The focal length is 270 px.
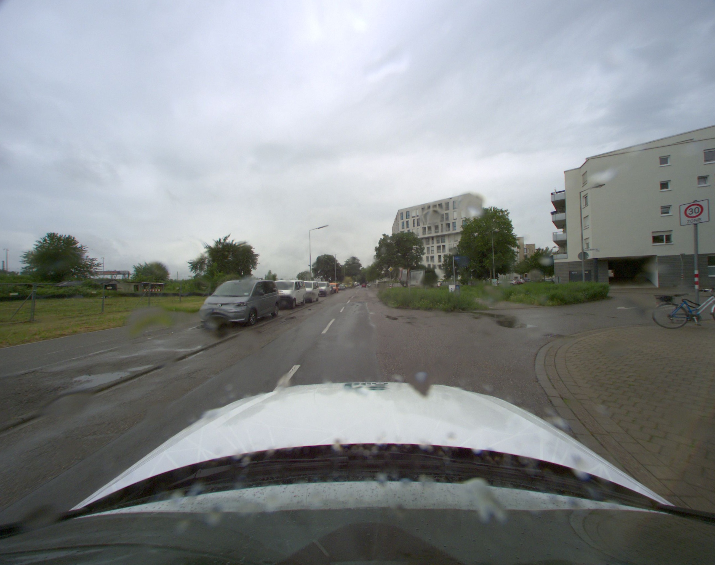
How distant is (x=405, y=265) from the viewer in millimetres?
54149

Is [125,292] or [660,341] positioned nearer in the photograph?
[660,341]

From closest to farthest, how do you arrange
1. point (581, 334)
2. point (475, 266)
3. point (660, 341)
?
1. point (660, 341)
2. point (581, 334)
3. point (475, 266)

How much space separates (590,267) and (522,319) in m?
33.7

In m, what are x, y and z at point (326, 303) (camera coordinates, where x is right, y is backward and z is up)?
(-3.09, -22.89, -1.88)

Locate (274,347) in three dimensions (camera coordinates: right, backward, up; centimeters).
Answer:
(-220, -666, -164)

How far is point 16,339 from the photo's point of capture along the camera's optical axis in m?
8.21

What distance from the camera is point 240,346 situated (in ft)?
24.0

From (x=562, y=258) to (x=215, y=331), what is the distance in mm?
42343

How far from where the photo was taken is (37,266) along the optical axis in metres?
56.9

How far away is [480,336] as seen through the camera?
725cm

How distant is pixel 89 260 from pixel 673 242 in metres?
106

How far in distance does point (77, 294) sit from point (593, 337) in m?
57.8

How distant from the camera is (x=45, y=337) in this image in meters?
8.39

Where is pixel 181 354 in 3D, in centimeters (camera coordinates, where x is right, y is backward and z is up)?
(-437, -647, -175)

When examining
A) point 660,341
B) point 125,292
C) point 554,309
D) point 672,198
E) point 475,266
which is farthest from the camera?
point 475,266

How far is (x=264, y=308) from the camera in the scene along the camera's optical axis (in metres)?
12.3

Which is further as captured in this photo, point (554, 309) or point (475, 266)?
point (475, 266)

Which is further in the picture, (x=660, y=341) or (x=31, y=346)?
(x=31, y=346)

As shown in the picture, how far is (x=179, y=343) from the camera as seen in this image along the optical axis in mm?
7788

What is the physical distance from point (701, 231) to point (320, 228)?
137ft

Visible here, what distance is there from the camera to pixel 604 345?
19.2 ft

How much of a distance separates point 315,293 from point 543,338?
20.4m
